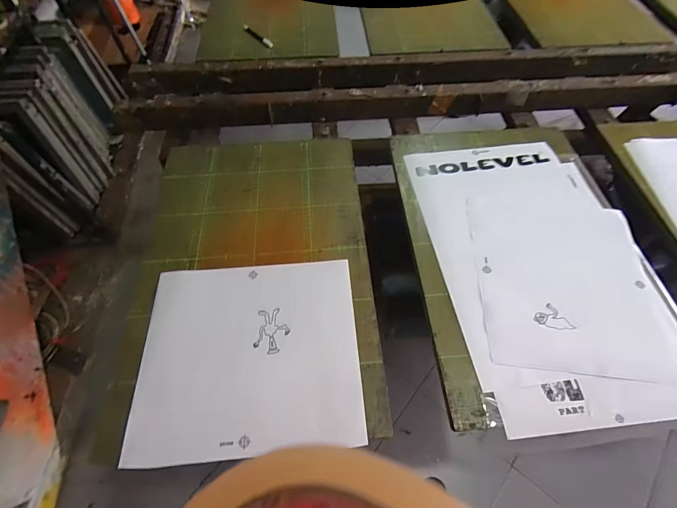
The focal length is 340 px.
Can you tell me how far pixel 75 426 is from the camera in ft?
4.115

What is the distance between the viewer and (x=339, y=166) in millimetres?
702

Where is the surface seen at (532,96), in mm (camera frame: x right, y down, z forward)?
(445, -361, 783)

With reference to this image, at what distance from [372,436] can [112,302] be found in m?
1.476

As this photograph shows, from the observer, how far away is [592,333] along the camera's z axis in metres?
0.529

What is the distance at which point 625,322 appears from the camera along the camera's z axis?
53.5cm

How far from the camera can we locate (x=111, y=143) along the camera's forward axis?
1867 millimetres

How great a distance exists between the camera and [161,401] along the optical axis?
1.562 ft

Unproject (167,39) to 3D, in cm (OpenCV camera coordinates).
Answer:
(-114.3, -143.4, 228.1)

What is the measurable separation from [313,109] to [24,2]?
1.527 m

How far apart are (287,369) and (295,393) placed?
0.036m

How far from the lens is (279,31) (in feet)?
3.221

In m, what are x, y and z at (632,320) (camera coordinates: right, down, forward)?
(0.460, 0.103, 0.534)

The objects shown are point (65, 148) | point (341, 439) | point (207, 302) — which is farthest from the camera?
point (65, 148)

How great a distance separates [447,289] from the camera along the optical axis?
56.9cm

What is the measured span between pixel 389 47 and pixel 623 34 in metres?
0.673

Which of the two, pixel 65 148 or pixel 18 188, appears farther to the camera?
pixel 65 148

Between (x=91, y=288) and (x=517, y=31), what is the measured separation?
72.67 inches

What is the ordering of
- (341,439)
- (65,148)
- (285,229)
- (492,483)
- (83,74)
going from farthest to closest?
(83,74), (65,148), (492,483), (285,229), (341,439)

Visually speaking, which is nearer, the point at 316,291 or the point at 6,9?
the point at 316,291

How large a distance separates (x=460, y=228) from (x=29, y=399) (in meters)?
1.392

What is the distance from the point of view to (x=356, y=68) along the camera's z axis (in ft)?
2.778

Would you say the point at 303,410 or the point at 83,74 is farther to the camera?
the point at 83,74
